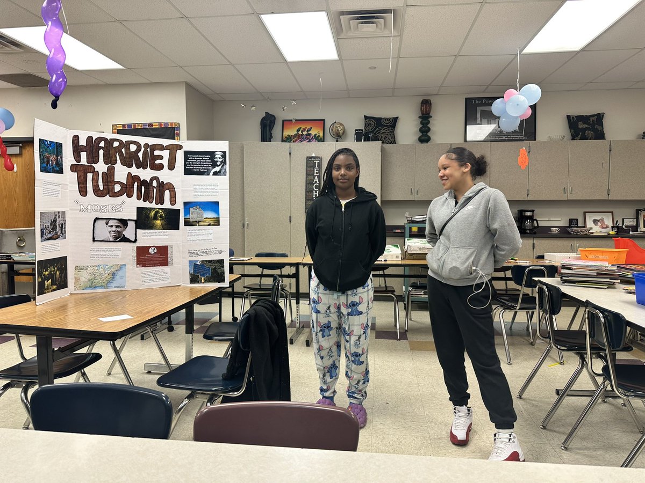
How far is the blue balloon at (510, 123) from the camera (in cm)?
497.7
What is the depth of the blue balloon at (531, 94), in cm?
448.4
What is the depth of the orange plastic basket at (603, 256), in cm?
325.4
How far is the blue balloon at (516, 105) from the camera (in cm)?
445.7
